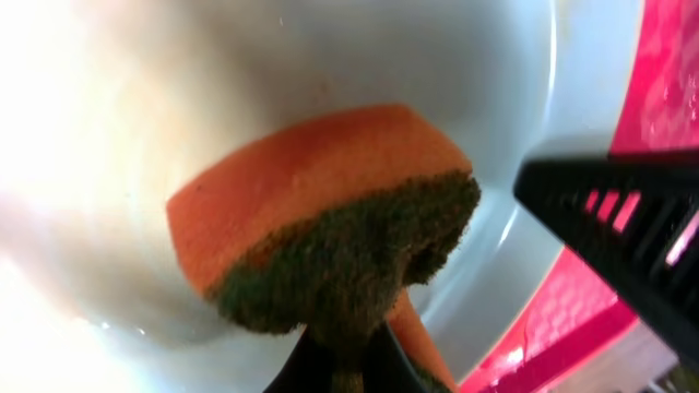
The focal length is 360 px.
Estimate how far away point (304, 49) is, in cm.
7.3
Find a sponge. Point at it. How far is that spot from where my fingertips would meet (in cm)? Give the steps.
Where the fingertips would meet: at (347, 322), depth: about 9.5 cm
Sponge: at (319, 223), depth: about 7.2 cm
Ahead = object depth - fingertip depth = 7.2 - 9.5 = -2.3 cm
Right of the fingertips: about -0.5 cm
Down from the fingertips: about -2.8 cm
Straight-line distance = sqrt(ahead^2 + right^2 + down^2) = sqrt((-2.3)^2 + (-0.5)^2 + (-2.8)^2) = 3.7 cm
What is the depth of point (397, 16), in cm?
7.8
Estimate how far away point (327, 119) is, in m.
0.080
